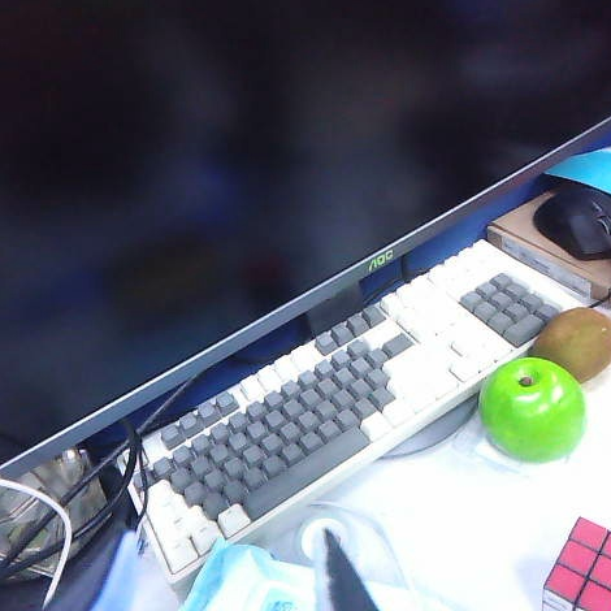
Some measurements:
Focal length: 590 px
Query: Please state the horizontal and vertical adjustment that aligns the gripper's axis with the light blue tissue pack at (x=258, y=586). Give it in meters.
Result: 0.008 meters left, then 0.299 meters down.
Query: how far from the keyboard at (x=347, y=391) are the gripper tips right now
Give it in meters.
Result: 0.446 meters.
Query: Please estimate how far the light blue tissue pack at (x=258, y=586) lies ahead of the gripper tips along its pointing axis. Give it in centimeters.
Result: 20.3 centimeters.
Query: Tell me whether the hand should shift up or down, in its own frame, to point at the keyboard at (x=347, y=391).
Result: Down.
